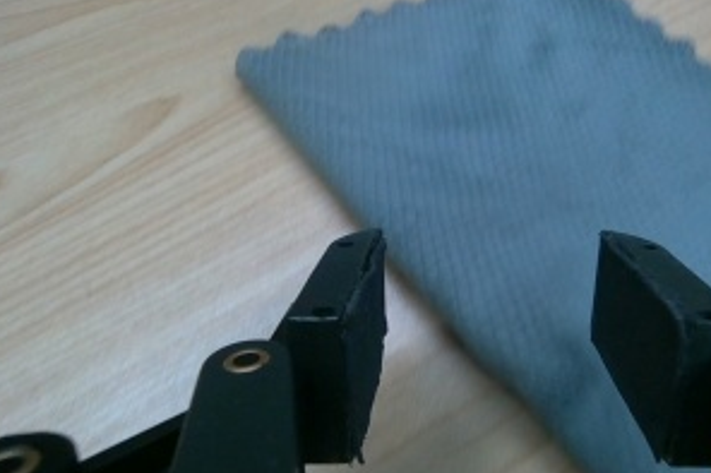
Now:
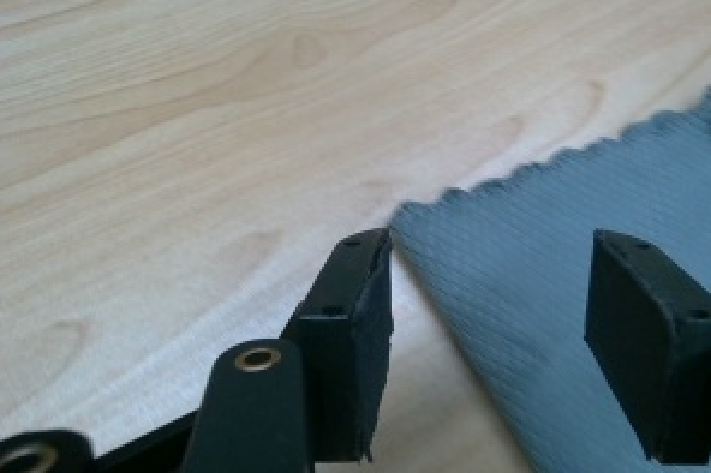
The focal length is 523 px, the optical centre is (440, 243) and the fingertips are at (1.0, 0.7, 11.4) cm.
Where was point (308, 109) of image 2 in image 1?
[209, 1]
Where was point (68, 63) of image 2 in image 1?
out of view
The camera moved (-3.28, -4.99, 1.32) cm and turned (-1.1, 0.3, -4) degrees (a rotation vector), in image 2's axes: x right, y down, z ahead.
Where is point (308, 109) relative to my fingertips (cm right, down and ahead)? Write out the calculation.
Same point in image 1: (209, 1)
Lens distortion: small
Without the rotation = (209, 1) rotated by (1.1, -0.3, 4) degrees = (222, -28)
Disparity in y = -28 - 109 = -137 px
Pixels from centre = -28 - 243 = -271 px
Depth = (focal length * move down - pixels from centre * move ahead) / disparity = (523 * (-4.99) - (-271) * 1.32) / (-137) = (-2609.77 - (-357.72)) / (-137) = -2252.05 / (-137) = 16.4 cm
Right of the camera = (x - centre x) * depth / focal length = (308 - 440) * 16.4 / 523 = -4.1 cm
Down from the camera = (y - centre y) * depth / focal length = (109 - 243) * 16.4 / 523 = -4.2 cm
From the fingertips = (right, down, depth) - fingertips = (-4.1, -4.2, 16.4) - (1.0, 0.7, 11.4) = (-5.1, -4.9, 5.0) cm
Is that point where the fingertips would close? no
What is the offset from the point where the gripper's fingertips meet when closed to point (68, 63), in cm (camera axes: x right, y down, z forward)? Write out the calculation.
Same point in image 1: out of view, so can't triangulate
Depth ≈ 16.4 cm
Right of the camera = (x - centre x) * depth / focal length = (68 - 440) * 16.4 / 523 = -11.7 cm
Down from the camera = (y - centre y) * depth / focal length = (63 - 243) * 16.4 / 523 = -5.6 cm
From the fingertips = (right, down, depth) - fingertips = (-11.7, -5.6, 16.4) - (1.0, 0.7, 11.4) = (-12.7, -6.3, 5.0) cm
Is that point where the fingertips would close? no
